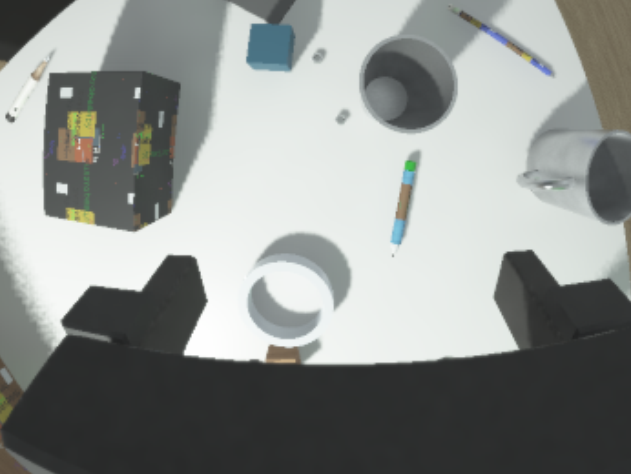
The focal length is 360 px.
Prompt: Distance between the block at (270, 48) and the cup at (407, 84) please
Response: 12.7 cm

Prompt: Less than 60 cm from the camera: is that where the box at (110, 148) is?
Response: yes

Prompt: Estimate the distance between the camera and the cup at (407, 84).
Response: I'd estimate 29.7 cm.

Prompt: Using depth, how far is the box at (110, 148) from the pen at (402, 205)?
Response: About 26.7 cm apart.

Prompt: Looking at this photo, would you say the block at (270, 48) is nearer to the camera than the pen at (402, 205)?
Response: yes

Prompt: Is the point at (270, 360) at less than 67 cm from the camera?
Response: yes

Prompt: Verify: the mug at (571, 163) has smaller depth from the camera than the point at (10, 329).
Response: yes

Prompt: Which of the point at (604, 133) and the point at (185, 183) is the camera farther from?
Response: I think the point at (185, 183).

